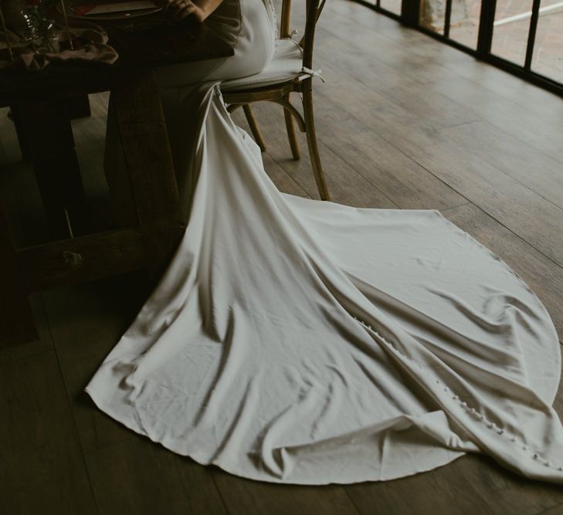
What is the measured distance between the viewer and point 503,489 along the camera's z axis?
1420mm

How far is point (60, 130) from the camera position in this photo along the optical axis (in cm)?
209

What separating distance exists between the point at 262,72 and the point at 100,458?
124cm

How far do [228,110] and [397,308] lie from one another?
83 centimetres

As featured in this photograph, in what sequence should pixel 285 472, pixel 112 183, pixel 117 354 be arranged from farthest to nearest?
pixel 112 183 > pixel 117 354 > pixel 285 472

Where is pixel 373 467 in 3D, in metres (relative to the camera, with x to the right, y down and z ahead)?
(0.19, 0.43, 1.46)

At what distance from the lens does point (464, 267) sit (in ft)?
6.77

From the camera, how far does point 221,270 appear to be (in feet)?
6.22

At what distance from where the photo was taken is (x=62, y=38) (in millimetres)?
1740

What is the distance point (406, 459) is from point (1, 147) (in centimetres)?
219

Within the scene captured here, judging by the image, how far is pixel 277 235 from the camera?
1926 mm

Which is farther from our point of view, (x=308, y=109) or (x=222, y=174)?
(x=308, y=109)

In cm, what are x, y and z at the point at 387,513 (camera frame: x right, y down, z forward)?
(20, 49, 138)

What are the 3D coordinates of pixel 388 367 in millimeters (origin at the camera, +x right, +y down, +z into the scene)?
(252, 260, 1696)

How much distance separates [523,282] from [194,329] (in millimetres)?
920

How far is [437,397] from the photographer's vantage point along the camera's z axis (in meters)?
1.57

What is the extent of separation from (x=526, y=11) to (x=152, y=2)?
212cm

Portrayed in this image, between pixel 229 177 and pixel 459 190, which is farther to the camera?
pixel 459 190

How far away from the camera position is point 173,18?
185 centimetres

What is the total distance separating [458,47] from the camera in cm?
383

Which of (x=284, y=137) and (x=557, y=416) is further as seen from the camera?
(x=284, y=137)

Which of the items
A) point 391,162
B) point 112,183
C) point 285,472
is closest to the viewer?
point 285,472

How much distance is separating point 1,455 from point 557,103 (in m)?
2.69
